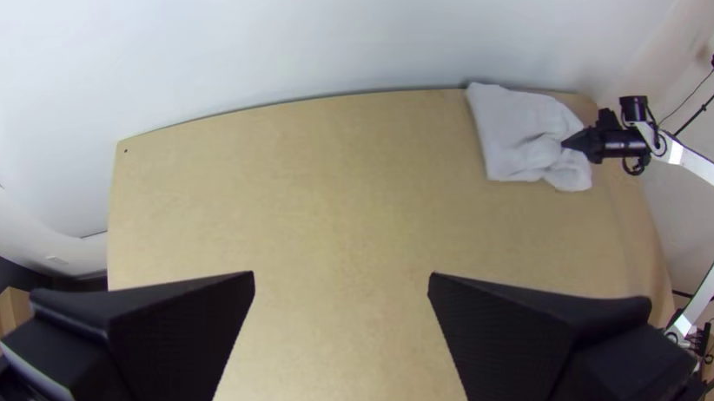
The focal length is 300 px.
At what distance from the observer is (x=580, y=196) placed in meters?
0.50

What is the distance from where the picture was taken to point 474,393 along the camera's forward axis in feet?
0.23

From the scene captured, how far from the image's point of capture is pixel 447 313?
0.09 meters

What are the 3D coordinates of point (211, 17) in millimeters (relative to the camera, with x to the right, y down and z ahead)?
(-182, -236, 299)

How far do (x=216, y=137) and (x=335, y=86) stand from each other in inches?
8.79

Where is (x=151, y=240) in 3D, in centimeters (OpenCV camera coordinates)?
(-28.9, 5.7, 35.0)

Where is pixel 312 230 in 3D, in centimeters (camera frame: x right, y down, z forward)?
(-5.9, 4.0, 39.4)

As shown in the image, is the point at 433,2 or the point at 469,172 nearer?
the point at 433,2

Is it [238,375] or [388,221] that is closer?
[238,375]

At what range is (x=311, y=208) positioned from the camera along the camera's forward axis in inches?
16.02

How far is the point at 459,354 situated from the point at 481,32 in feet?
1.83

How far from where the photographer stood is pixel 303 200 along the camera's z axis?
0.41 metres

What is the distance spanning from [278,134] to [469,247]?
337mm

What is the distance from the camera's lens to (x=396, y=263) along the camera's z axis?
15.44 inches

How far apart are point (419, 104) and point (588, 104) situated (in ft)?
1.99

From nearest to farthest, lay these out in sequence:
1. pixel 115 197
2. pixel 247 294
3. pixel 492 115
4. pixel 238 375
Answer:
pixel 247 294
pixel 238 375
pixel 115 197
pixel 492 115

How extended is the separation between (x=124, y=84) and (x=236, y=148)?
213mm

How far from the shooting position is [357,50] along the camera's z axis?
1.451 feet

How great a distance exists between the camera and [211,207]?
385 millimetres

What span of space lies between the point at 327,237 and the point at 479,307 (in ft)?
1.08

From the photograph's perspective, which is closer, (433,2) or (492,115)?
(433,2)

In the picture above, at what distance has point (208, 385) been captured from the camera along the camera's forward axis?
0.222ft

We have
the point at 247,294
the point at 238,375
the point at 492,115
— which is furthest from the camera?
the point at 492,115
